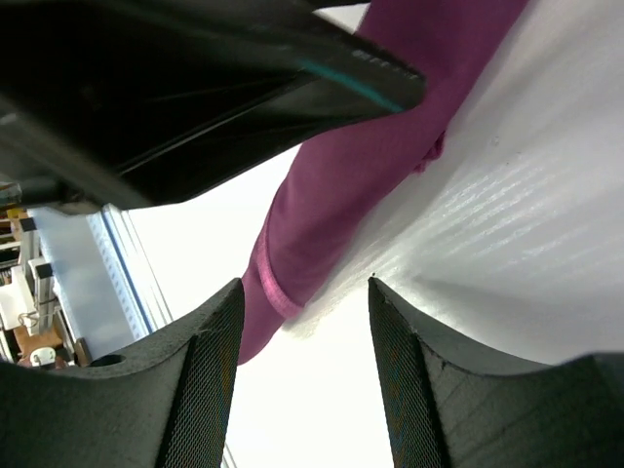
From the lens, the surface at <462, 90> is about 11.3 cm away.
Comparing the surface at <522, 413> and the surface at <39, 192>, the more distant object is the surface at <39, 192>.
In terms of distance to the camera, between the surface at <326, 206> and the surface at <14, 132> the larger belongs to the surface at <326, 206>.
